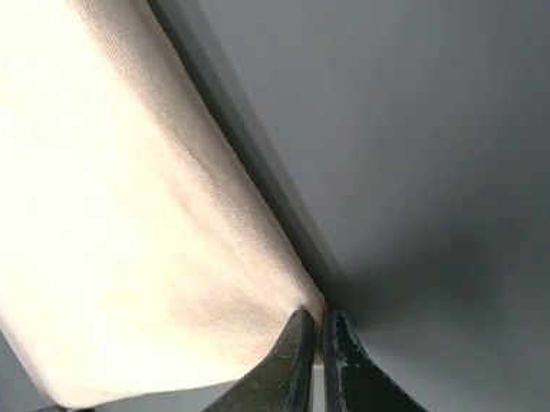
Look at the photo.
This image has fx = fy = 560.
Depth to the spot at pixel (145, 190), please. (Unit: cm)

16.3 centimetres.

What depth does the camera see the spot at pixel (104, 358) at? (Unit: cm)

23.2 centimetres.

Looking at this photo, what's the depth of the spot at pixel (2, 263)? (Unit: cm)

24.7 centimetres.

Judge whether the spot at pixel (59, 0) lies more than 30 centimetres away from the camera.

No.

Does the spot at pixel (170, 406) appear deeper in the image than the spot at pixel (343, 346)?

Yes.

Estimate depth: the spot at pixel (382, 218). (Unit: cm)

12.4 centimetres.

